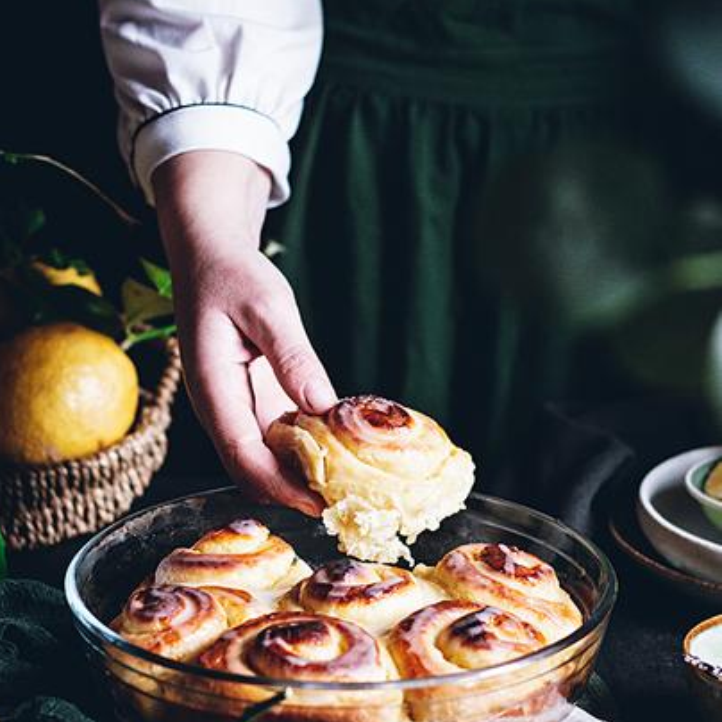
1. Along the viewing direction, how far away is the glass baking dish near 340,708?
97.8 centimeters from the camera.
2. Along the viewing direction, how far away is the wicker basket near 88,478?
129.1 centimeters from the camera.
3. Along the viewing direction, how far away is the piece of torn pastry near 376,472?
112.8 centimeters from the camera.
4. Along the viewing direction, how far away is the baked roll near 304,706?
98.2 centimeters from the camera.
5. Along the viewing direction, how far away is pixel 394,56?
154.8 centimeters from the camera.
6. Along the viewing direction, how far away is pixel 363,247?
161.6 centimeters from the camera.
